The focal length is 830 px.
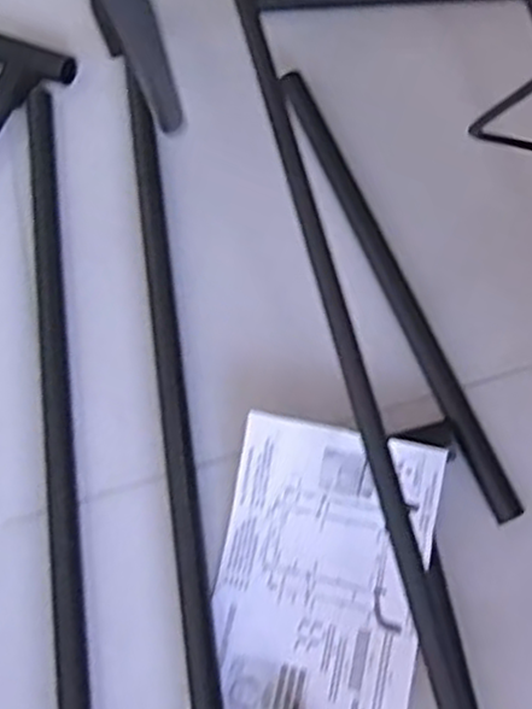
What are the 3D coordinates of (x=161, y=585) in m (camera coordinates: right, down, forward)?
(-0.069, 0.155, 0.632)

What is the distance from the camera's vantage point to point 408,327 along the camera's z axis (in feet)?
1.99

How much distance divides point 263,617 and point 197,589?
1.90 inches

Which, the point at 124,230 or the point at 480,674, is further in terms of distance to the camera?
the point at 124,230

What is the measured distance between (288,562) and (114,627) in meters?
0.13

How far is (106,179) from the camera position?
69.8cm

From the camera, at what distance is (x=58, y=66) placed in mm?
684

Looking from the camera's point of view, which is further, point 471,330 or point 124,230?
point 124,230

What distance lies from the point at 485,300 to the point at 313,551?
213 mm

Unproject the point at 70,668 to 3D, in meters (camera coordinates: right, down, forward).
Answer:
(-0.125, 0.201, 0.621)

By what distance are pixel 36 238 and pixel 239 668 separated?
34.5 centimetres

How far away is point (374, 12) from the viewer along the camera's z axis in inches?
26.17

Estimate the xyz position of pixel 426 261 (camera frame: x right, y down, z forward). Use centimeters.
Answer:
(12.3, -7.1, 61.9)

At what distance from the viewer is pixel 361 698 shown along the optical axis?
0.58 metres

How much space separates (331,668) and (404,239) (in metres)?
0.30

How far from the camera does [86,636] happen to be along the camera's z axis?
0.63 m

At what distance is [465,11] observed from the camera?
0.66 metres

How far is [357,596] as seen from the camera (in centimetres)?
57.8

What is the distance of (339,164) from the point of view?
637 millimetres

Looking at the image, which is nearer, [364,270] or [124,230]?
[364,270]

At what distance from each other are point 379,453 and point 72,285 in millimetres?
304
